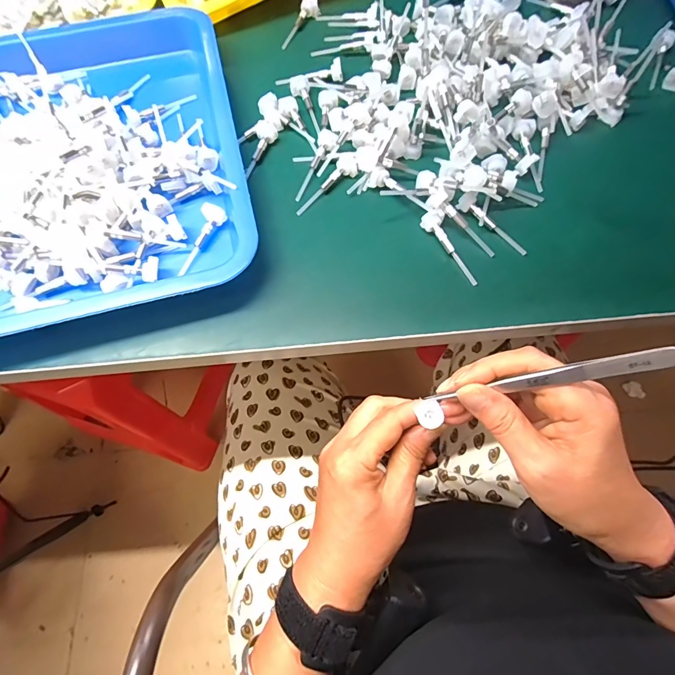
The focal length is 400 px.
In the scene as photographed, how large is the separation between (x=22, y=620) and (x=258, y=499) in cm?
90.9

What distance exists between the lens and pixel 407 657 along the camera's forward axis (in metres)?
0.250

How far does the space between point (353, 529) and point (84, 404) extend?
21.09 inches

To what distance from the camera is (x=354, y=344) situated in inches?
11.21

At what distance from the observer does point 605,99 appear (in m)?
0.351

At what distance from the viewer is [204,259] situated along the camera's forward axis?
12.08 inches

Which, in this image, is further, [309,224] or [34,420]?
[34,420]

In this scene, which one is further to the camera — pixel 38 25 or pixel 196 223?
pixel 38 25

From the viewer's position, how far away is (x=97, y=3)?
1.382 feet

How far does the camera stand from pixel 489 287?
29.9 centimetres

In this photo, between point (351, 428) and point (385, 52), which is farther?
point (385, 52)

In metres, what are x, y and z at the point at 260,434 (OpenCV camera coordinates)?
(-0.095, 0.119, 0.490)

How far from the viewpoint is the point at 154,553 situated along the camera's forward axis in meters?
0.908

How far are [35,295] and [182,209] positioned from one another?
0.127 metres

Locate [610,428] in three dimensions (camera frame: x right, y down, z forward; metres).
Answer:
(0.141, 0.047, 0.206)

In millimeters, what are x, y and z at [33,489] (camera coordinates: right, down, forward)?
(-751, 375, 982)

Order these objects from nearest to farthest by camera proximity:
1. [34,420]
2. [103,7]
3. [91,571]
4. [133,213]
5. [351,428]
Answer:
1. [351,428]
2. [133,213]
3. [103,7]
4. [91,571]
5. [34,420]

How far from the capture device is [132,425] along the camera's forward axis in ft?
2.225

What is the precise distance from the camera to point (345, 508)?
0.786ft

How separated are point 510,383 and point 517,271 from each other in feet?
0.389

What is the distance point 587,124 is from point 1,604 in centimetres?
137.1

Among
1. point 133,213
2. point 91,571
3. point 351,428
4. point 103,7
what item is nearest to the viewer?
point 351,428

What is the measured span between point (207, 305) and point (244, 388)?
261 mm
